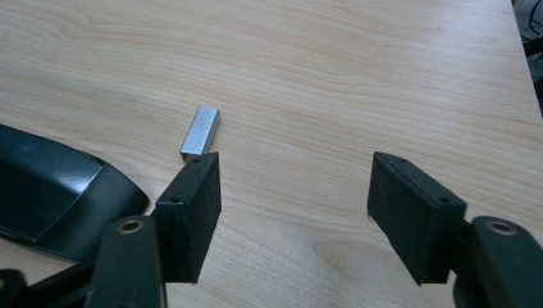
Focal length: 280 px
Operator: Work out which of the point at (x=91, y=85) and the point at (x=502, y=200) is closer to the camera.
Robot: The point at (x=502, y=200).
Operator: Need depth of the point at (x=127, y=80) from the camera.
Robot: 199 millimetres.
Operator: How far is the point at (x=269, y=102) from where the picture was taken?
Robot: 188 millimetres.
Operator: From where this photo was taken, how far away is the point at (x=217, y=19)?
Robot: 246 millimetres.
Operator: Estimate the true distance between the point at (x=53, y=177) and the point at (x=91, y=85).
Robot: 87 millimetres.
